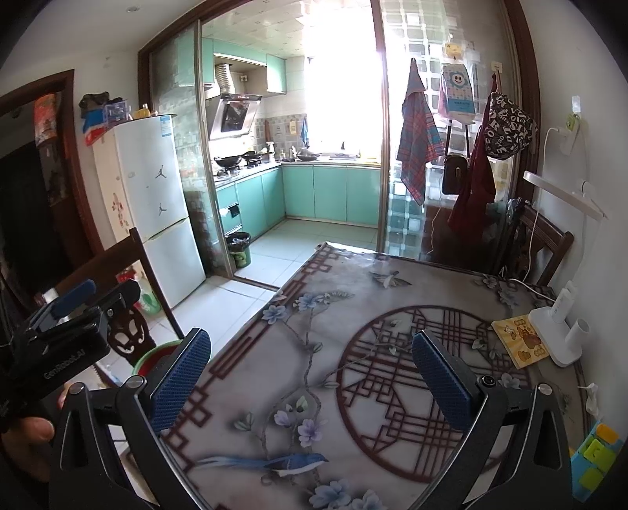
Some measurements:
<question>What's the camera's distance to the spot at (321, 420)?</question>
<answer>The camera is separated from the spot at (321, 420) by 337 mm.</answer>
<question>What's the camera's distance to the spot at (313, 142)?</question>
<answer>The camera is separated from the spot at (313, 142) by 3088 mm.</answer>
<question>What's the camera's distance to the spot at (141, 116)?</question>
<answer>The camera is separated from the spot at (141, 116) by 1167 mm.</answer>
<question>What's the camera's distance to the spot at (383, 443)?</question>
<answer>The camera is separated from the spot at (383, 443) by 287 mm.</answer>
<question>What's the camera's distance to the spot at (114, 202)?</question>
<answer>The camera is separated from the spot at (114, 202) by 1314 mm.</answer>
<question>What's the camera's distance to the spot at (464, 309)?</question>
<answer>The camera is separated from the spot at (464, 309) by 530 mm.</answer>
